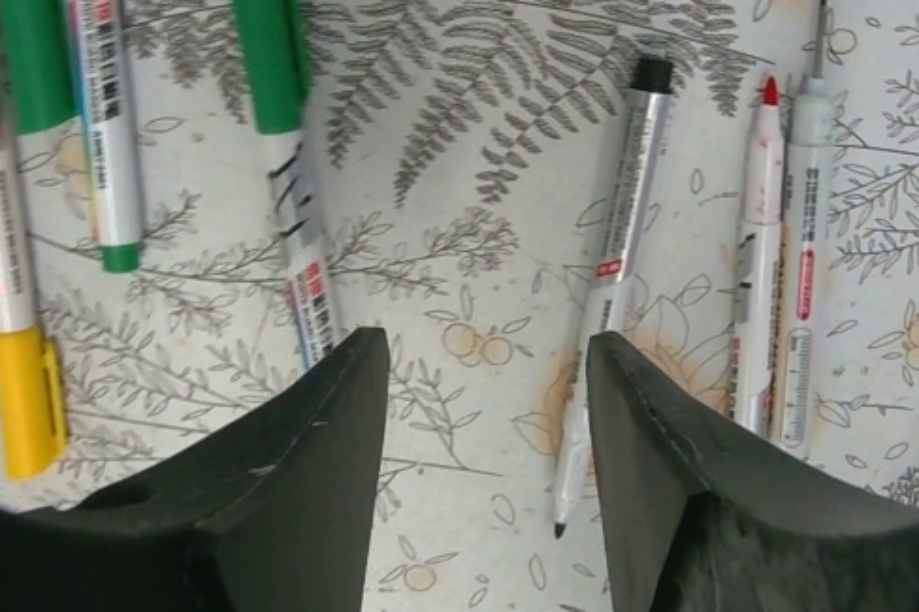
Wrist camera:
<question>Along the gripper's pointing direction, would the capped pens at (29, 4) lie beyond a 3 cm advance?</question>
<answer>yes</answer>
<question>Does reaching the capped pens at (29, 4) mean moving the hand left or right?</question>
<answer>left</answer>
